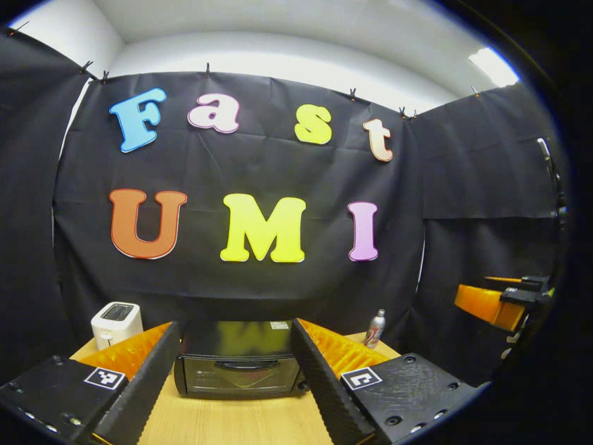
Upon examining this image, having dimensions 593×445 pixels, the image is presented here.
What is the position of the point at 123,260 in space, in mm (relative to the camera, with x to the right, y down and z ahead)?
(-598, 150, 605)

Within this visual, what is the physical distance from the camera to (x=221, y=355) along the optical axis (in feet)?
1.165

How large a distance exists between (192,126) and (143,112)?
237 millimetres

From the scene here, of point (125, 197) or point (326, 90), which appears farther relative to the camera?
point (326, 90)

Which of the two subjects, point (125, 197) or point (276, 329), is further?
point (125, 197)

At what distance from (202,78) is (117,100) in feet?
1.303

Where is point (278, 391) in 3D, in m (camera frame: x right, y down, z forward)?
(-0.008, 0.436, 0.380)

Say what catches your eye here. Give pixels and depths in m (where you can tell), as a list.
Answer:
- oven (239,376): 0.355 m
- desk (243,432)

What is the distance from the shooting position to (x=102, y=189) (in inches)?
23.13

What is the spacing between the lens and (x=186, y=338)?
39.7cm

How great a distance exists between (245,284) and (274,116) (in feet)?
2.517

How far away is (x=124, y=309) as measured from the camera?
480 mm

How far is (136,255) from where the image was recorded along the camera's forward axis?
0.632m

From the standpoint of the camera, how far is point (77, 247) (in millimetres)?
514

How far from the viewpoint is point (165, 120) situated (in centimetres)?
69.0

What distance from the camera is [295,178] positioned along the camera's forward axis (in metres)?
0.873

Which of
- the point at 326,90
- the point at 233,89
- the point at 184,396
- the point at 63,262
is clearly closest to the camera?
the point at 184,396

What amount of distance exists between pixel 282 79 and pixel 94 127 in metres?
0.873
